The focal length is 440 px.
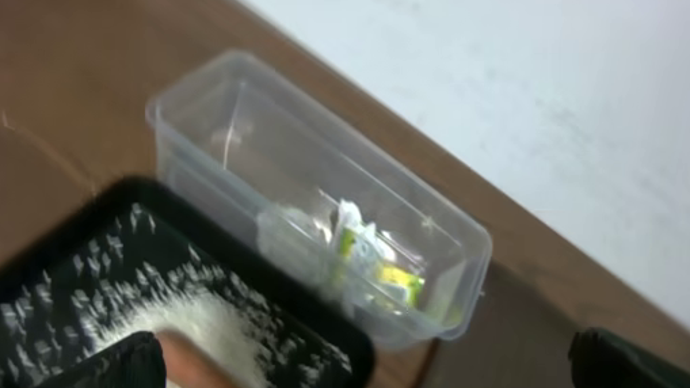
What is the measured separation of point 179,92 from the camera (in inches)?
15.03

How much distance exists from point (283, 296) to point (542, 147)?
38.2 cm

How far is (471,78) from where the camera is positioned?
55.1cm

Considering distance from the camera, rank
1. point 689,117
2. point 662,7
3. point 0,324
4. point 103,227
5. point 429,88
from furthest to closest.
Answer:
point 429,88 → point 689,117 → point 662,7 → point 103,227 → point 0,324

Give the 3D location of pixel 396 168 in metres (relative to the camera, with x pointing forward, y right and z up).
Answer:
(0.440, 0.052, 0.025)

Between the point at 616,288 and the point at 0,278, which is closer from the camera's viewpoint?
the point at 0,278

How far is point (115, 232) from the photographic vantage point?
389mm

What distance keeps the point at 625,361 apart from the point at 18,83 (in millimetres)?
532

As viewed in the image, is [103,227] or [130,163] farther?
[130,163]

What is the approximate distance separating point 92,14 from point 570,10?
53.5cm

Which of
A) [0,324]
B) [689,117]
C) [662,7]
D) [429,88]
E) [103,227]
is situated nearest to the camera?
[0,324]

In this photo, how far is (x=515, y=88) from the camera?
0.534m

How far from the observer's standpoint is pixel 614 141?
517 mm

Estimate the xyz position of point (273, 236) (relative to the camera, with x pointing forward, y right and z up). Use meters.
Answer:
(0.373, -0.060, -0.036)

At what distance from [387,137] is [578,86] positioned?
9.51 inches

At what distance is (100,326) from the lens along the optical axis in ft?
1.131

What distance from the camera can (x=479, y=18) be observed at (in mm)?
504

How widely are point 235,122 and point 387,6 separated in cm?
23.7

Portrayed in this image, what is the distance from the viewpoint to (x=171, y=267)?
0.391m

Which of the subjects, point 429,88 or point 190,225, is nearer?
point 190,225

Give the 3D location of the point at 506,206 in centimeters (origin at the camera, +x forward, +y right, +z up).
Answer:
(61.9, 23.1, -1.8)

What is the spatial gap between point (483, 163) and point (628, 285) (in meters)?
0.285

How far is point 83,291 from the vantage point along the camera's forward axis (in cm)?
35.4
